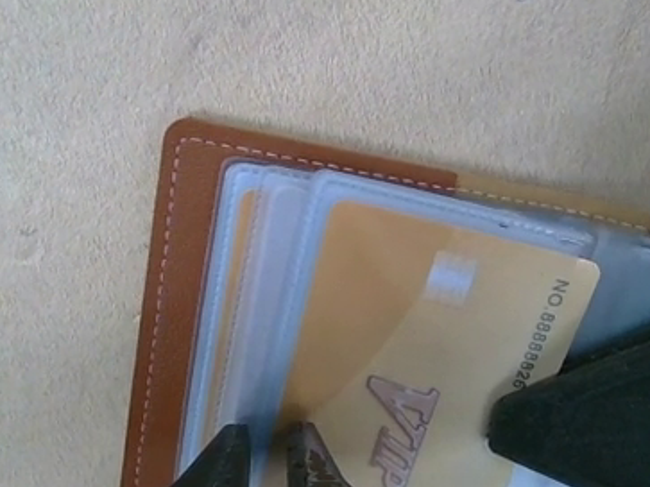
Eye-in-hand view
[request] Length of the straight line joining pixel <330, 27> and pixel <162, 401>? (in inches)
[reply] 3.4
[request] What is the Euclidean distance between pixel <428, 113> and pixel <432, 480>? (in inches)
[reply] 3.1
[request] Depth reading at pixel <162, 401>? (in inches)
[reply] 6.0
